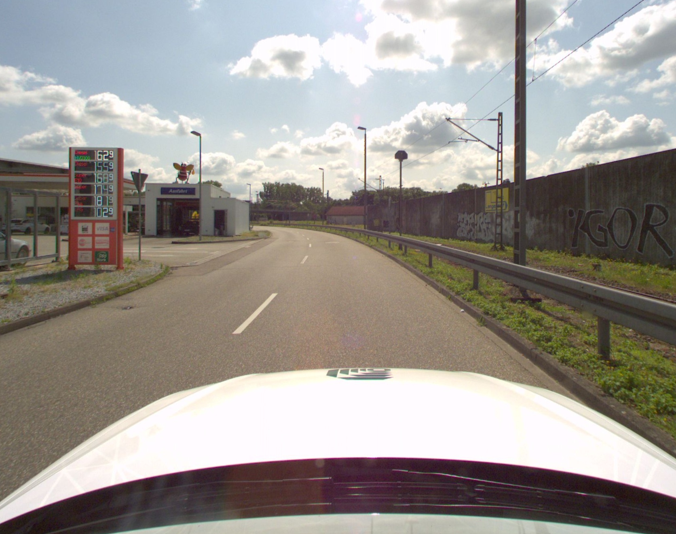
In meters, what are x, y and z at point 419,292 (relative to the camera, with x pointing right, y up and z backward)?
(1.70, -0.50, -8.16)

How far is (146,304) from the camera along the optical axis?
791 centimetres

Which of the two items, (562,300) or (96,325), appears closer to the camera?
(562,300)

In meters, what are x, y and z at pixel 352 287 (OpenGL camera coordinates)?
(0.35, -0.43, -9.01)

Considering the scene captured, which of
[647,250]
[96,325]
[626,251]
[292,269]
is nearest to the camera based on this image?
[96,325]

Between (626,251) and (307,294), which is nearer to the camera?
(307,294)

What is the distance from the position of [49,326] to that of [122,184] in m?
6.62

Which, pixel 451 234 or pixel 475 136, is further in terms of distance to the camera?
pixel 451 234

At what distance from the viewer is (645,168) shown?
13567mm

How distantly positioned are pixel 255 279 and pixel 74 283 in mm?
4066

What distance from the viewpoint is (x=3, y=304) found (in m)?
7.08

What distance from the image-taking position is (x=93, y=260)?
11.8 m

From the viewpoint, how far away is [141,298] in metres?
8.61

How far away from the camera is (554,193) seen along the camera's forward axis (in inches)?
767

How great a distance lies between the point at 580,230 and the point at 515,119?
516 inches

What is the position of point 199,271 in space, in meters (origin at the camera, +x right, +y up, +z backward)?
(-4.35, -0.11, -12.65)

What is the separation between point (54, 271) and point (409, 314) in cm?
1035

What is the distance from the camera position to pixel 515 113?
7.09 meters

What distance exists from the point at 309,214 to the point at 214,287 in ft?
202

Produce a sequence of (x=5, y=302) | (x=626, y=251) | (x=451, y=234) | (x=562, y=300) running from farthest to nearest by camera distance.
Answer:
(x=451, y=234)
(x=626, y=251)
(x=5, y=302)
(x=562, y=300)

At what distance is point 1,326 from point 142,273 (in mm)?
5614

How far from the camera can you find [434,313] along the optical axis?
6.40 m

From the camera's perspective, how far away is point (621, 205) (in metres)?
14.9
